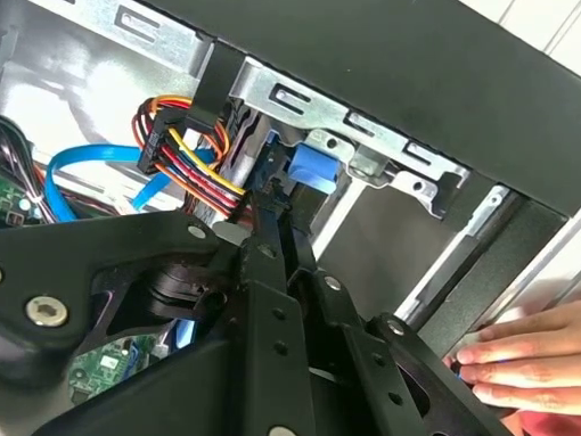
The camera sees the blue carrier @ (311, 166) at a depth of 15.4cm.
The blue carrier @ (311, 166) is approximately 1.7cm in width.
